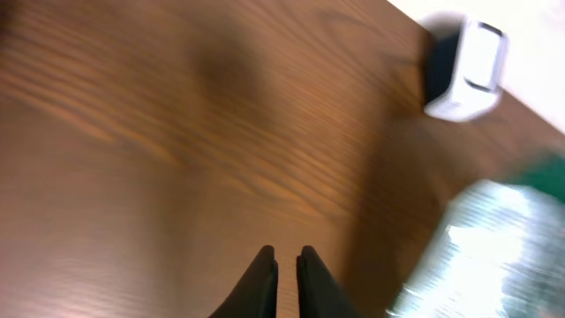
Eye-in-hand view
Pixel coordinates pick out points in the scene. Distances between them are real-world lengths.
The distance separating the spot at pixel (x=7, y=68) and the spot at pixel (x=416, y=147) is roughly 17.8 in.
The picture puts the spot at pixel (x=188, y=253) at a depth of 10.1 in.
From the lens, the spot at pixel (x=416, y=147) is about 16.2 in away.
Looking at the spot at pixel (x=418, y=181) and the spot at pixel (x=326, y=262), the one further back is the spot at pixel (x=418, y=181).
